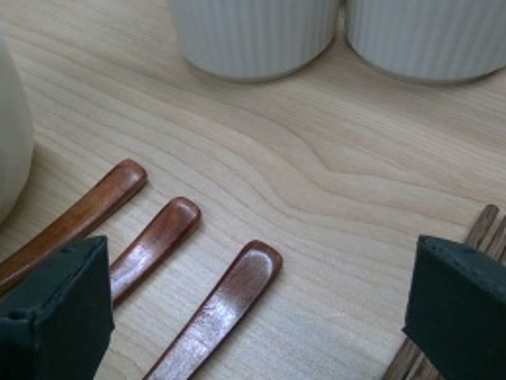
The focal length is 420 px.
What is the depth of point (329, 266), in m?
0.153
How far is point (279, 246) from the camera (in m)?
0.160
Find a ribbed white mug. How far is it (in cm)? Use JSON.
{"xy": [436, 41], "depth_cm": 17.3}
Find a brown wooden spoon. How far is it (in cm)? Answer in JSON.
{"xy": [253, 269], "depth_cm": 14.9}
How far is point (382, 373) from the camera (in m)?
0.131
